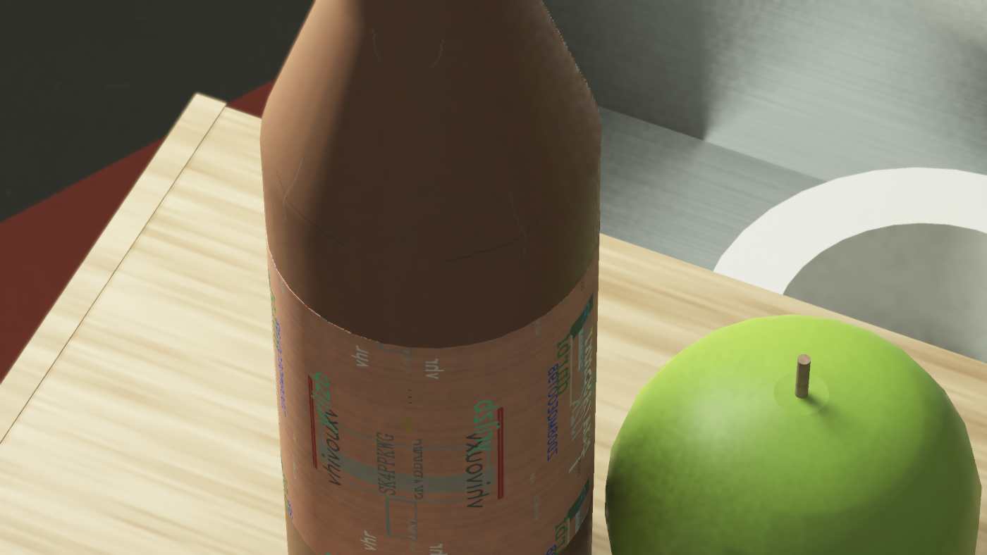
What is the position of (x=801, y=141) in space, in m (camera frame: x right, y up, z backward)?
(0.079, 0.035, -1.092)

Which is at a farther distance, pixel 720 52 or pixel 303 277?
pixel 720 52

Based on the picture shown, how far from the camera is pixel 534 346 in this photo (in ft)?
2.479

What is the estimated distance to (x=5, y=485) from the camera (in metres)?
0.872

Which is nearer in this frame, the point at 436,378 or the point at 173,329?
the point at 436,378

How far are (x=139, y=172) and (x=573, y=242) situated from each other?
0.918 meters

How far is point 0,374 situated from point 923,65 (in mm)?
614

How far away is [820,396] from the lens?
2.627 ft

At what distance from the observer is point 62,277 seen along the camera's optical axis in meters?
1.616

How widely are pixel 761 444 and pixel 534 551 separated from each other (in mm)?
47

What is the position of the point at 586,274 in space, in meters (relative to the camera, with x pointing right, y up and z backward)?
(0.016, 0.001, -0.759)

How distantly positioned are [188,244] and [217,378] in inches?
1.49

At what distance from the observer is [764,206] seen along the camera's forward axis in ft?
3.586

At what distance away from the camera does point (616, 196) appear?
1.095m

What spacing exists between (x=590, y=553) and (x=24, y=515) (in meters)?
0.119

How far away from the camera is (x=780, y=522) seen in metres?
0.792

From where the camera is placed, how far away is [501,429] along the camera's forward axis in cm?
76.8

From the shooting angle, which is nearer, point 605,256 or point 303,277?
point 303,277

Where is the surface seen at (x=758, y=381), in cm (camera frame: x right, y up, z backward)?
(5.0, -2.0, -80.4)

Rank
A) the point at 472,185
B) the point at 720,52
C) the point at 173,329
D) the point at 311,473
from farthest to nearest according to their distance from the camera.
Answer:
the point at 720,52 > the point at 173,329 > the point at 311,473 > the point at 472,185

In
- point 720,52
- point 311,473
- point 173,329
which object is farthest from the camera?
point 720,52

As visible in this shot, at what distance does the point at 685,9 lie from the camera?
42.29 inches

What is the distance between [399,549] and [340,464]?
0.023m
